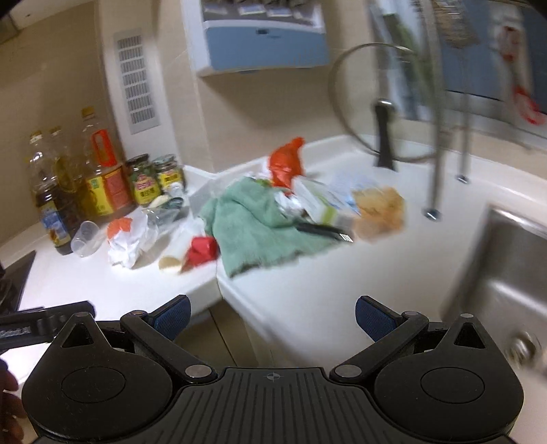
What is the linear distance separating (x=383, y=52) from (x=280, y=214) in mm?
589

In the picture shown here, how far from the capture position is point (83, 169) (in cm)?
48.8

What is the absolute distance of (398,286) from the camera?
0.25 meters

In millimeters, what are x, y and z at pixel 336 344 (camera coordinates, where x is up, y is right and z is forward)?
(-98, 60, 209)

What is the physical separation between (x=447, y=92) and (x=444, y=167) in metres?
0.25

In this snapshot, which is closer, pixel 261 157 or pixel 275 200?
pixel 275 200

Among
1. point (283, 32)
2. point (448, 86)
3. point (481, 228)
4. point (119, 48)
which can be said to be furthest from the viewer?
point (448, 86)

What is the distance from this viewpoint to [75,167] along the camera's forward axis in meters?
0.49

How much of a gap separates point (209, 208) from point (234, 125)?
0.679 ft

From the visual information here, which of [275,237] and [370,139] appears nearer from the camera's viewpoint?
[275,237]

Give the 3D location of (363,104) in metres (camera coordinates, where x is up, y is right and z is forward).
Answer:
(0.385, 0.276, 0.650)

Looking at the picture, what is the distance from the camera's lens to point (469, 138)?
435 millimetres

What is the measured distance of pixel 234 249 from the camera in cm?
33.4

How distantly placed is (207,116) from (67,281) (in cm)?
41.3

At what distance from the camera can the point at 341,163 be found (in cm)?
63.8

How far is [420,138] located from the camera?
0.56m

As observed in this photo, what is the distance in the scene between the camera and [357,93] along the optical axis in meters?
0.65
